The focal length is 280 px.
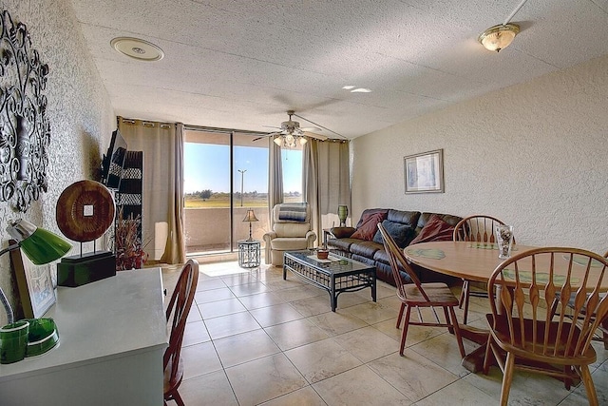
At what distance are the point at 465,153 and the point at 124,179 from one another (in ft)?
15.0

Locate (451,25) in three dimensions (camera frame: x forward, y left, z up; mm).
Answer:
(2082, -1083, 1302)

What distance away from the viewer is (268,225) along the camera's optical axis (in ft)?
18.7

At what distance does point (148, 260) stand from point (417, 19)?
4.91 m

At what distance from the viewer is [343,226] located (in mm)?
5402

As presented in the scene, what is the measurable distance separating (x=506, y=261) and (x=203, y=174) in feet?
16.2

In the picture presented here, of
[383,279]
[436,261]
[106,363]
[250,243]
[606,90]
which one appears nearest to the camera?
[106,363]

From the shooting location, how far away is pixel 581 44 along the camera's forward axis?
92.7 inches

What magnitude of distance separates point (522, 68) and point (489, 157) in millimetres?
1050

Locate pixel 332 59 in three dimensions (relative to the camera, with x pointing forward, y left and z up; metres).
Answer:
(2.60, -0.27, 1.31)

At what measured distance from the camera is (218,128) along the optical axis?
5.22 metres

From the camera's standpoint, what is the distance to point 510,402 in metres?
1.65

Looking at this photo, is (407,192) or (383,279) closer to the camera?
(383,279)

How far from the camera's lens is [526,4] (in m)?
1.86

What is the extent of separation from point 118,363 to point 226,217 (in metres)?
4.81

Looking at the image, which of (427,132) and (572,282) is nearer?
(572,282)

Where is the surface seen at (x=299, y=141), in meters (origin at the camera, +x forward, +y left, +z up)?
(4.11, 0.06, 0.89)

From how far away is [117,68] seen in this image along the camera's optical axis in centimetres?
277

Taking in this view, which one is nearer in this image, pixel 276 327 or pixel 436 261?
pixel 436 261

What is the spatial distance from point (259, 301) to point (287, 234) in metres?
2.01

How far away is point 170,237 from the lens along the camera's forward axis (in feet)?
15.8

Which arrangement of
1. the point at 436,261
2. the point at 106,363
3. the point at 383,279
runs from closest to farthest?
the point at 106,363
the point at 436,261
the point at 383,279

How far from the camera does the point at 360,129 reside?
5.34 meters
